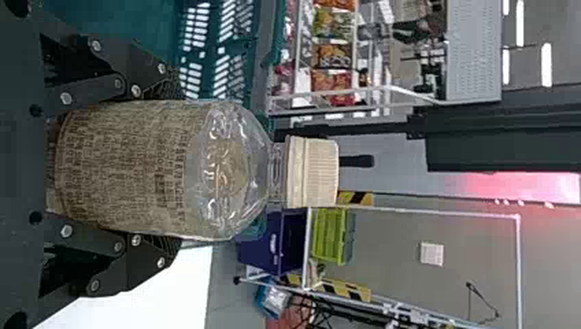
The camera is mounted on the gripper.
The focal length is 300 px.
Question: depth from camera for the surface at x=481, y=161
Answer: Its depth is about 122.1 cm.

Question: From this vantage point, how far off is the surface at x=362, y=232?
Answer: Estimated at 208.7 cm.

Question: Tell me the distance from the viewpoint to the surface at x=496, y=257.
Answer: Maybe 168.4 cm.

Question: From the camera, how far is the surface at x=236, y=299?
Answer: The camera is 213.5 cm from the surface at x=236, y=299.

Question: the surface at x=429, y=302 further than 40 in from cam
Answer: yep

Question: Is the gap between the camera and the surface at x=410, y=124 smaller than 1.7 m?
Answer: yep

